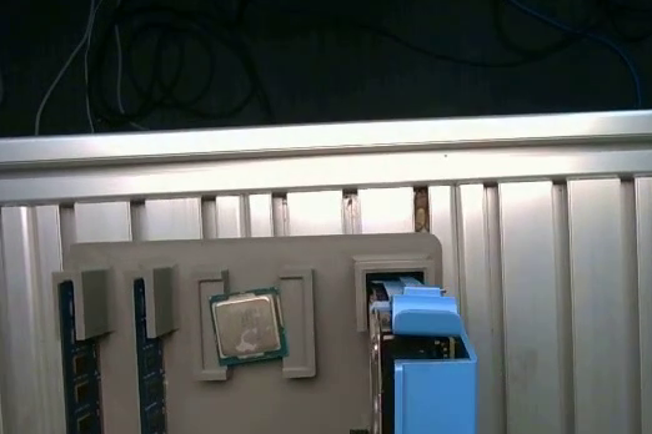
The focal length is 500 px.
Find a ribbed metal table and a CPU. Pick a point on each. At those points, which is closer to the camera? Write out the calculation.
Ribbed metal table: at (613, 331), depth ≈ 28.6 cm
CPU: at (250, 326), depth ≈ 25.8 cm
Compare the depths: 25.8 < 28.6
Closer to the camera: CPU
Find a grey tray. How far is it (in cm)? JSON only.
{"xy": [315, 418], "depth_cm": 27.3}
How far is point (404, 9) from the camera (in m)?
1.095
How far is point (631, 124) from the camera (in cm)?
28.0
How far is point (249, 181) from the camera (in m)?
0.277
